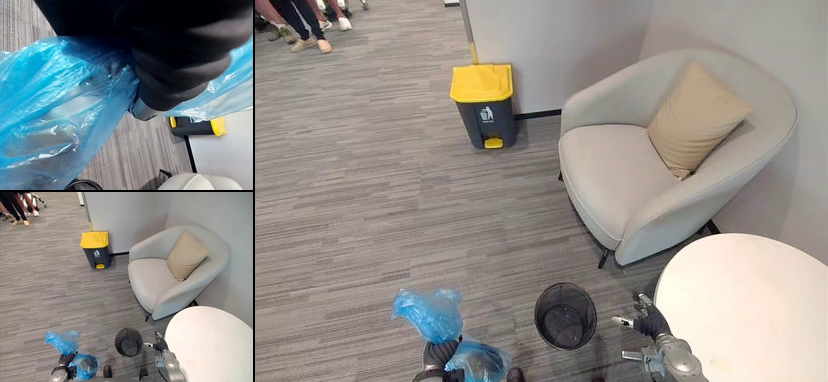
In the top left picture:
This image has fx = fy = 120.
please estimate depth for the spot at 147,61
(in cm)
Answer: The camera is 6.1 centimeters from the spot at 147,61.
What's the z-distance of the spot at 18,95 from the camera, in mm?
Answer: About 70 millimeters.
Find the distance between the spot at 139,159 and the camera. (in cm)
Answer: Somewhere near 92.7 centimeters.
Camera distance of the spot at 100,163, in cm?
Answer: Somewhere near 70.6 centimeters.
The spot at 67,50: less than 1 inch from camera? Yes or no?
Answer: no
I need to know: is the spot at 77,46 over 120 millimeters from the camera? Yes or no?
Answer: no
